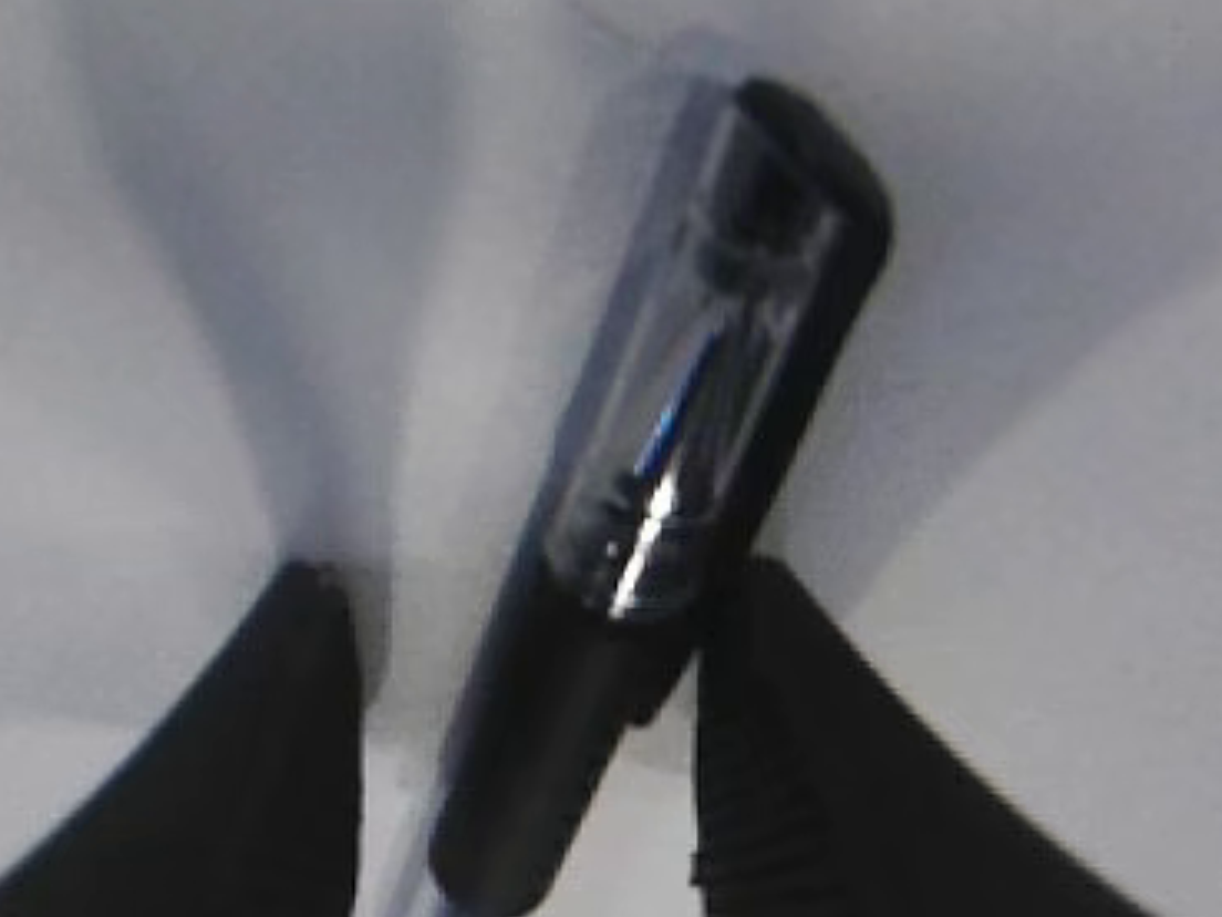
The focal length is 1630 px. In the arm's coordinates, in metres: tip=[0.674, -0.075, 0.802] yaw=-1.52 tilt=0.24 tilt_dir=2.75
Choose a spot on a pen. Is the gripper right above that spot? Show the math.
Pen: at (642, 533)
Going straight down, the gripper lands at: (518, 613)
Gap right in the picture ≈ 0.009 m
Gap up in the picture ≈ 0.014 m
Picture right, in the arm's axes = (cos(yaw), sin(yaw)) = (cos(-1.52), sin(-1.52)) = (0.051, -0.999)
Picture up, in the arm's axes = (-sin(yaw), cos(yaw)) = (0.999, 0.051)
Move = gap right × picture right + gap up × picture up = 0.009 × (0.051, -0.999) + 0.014 × (0.999, 0.051) = (0.014, -0.008) m
Target = tip + move = (0.674, -0.075) + (0.014, -0.008) = (0.688, -0.083) m
Distance to move = √(0.014² + (-0.008)²) = 0.016 m
Lined up (within 0.02 m)? 0.016 < 0.02, so yes
